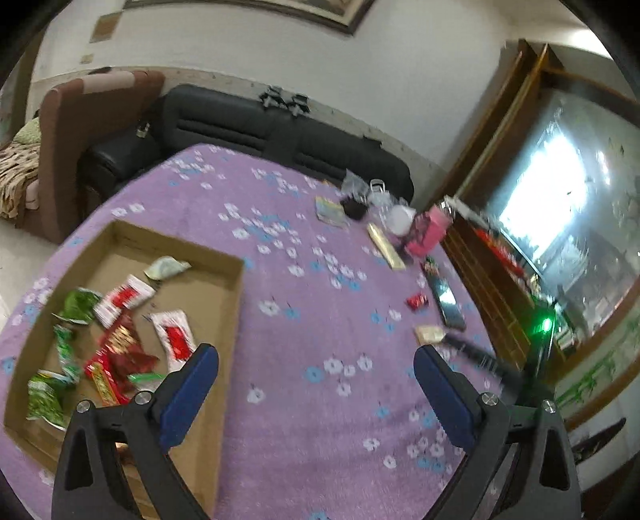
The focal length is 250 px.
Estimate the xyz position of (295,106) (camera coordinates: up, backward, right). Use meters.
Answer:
(1.041, -1.241, -0.129)

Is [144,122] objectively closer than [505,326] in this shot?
No

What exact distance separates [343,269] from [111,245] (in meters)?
0.379

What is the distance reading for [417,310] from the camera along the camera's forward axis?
0.456m

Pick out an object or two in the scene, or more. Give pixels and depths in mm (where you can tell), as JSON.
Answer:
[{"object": "black sofa", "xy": [279, 128], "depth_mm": 1243}, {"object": "long yellow bar", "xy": [386, 250], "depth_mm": 547}, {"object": "pink box", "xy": [428, 229], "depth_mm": 570}, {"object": "small red snack", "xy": [417, 300], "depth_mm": 456}, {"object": "shallow cardboard box", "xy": [228, 319]}, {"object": "booklet", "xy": [330, 210], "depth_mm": 595}]

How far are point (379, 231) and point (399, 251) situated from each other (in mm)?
79

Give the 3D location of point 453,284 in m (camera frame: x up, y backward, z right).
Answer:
(-0.023, -0.598, 0.374)

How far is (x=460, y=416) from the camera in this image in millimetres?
64

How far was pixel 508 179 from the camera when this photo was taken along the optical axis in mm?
1192

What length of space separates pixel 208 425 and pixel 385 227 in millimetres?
644

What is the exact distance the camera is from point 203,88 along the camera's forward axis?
1.104m

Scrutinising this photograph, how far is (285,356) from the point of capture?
0.270 meters

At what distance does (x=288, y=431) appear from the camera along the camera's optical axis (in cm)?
20.5

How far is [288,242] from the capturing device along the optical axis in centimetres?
42.5

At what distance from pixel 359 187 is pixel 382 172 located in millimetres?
345

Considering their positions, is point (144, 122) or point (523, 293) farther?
point (144, 122)

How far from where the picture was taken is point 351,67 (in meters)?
1.178

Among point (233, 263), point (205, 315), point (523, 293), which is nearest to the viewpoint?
point (205, 315)
